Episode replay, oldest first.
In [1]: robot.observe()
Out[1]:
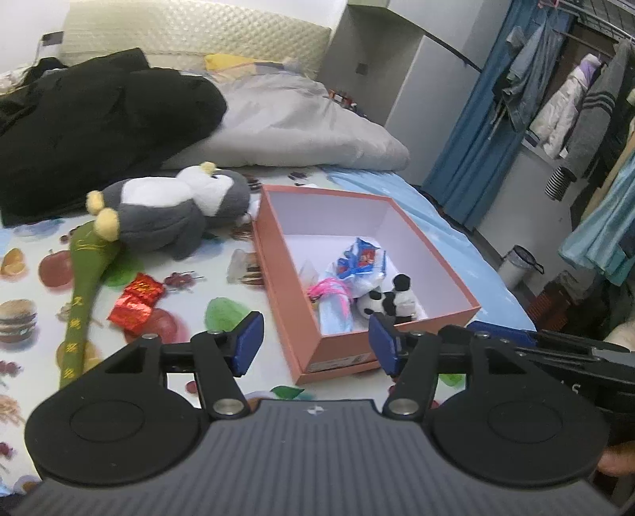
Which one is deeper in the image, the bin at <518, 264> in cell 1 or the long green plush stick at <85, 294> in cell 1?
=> The bin is further.
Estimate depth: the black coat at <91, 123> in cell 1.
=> About 45.8cm from the camera.
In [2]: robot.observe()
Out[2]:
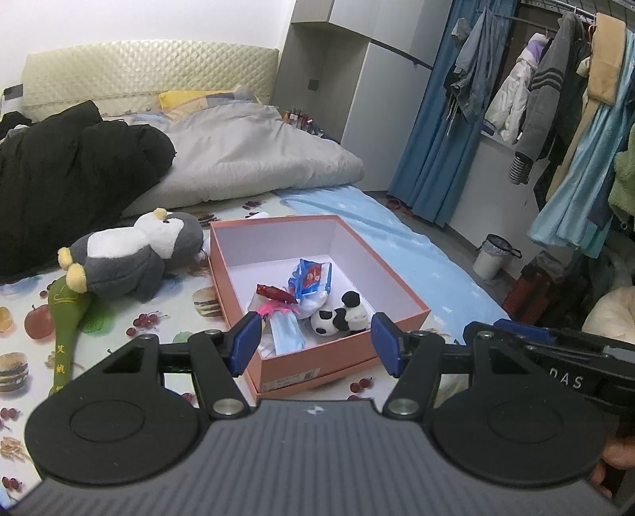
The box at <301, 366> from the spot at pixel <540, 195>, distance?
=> The distance is about 133.8cm.
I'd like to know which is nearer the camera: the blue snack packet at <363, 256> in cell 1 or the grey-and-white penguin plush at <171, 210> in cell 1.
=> Pretty sure it's the grey-and-white penguin plush.
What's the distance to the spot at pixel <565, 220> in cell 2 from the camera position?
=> I'd estimate 92.1cm.
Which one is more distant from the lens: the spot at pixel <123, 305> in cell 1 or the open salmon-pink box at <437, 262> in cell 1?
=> I'd go with the open salmon-pink box at <437, 262> in cell 1.
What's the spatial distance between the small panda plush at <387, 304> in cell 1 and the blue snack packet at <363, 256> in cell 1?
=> Close to 10.5cm.
